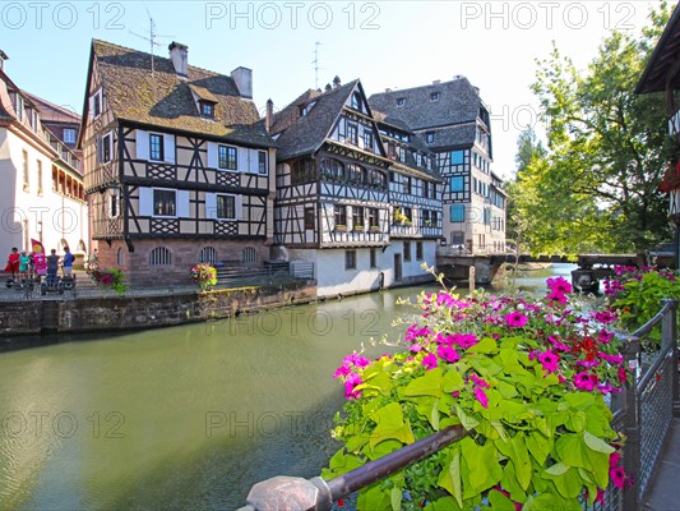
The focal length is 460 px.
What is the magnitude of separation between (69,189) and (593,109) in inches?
1235

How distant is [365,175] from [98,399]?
67.3ft

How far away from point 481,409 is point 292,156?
78.7 ft

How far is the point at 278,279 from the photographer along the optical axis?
23.7 m

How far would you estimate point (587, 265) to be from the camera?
3178 cm

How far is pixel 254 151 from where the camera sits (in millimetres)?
24237

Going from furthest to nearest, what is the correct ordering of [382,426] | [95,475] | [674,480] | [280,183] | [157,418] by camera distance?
1. [280,183]
2. [157,418]
3. [95,475]
4. [674,480]
5. [382,426]

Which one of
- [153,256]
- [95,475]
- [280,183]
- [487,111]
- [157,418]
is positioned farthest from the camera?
[487,111]

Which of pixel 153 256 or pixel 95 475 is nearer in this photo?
pixel 95 475

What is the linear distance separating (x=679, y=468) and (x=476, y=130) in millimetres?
39142

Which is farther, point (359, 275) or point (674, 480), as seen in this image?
point (359, 275)

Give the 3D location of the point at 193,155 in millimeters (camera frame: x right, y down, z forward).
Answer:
(-6915, -4719, 21561)

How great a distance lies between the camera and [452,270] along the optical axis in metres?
38.0

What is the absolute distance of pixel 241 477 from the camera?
264 inches

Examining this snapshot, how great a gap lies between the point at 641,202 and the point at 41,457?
19.9 meters

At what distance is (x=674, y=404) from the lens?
167 inches

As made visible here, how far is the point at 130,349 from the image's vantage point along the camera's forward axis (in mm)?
14450

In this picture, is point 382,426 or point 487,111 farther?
point 487,111

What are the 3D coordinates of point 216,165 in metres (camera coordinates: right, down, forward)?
(-6.07, -4.41, 22.47)

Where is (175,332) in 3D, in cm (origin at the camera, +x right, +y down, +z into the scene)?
(-604, 283, 1677)

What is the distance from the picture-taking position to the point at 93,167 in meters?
22.7

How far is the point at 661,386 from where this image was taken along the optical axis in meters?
3.60

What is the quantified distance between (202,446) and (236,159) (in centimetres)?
1806
